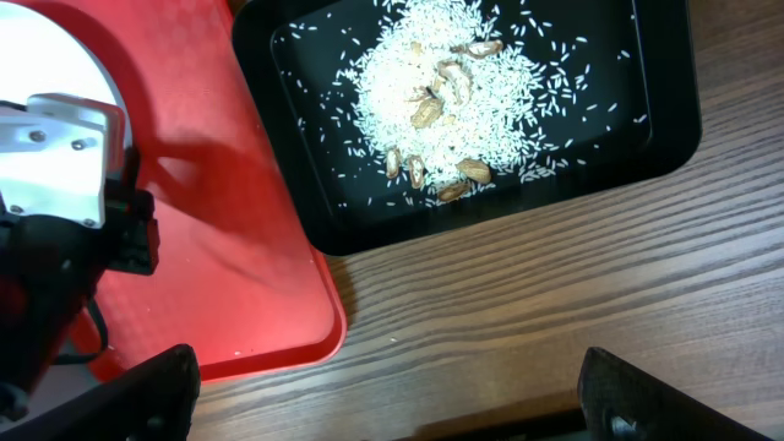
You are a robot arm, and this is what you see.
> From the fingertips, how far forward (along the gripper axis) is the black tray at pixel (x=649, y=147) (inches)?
8.1
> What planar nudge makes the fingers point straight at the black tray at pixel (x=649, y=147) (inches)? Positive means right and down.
(7.2, -0.1)
